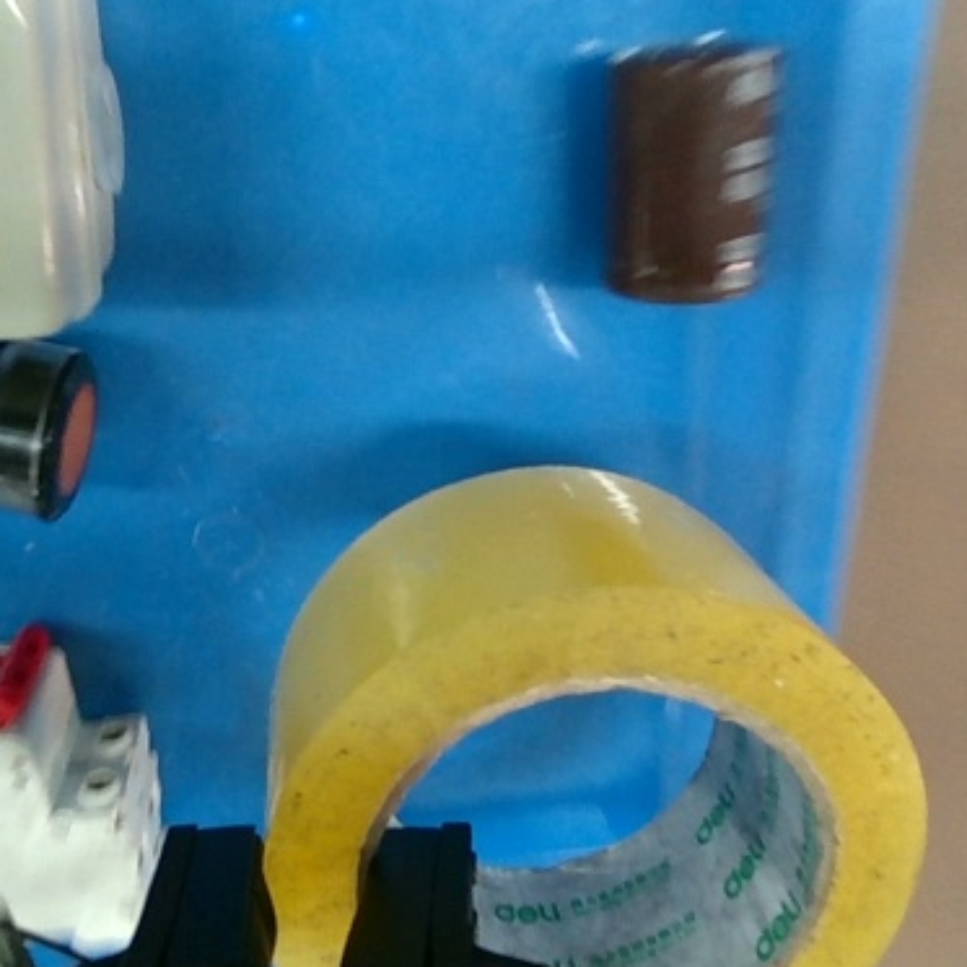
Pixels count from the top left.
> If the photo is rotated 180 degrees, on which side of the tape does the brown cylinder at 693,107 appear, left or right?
Left
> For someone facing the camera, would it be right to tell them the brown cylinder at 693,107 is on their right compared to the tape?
No
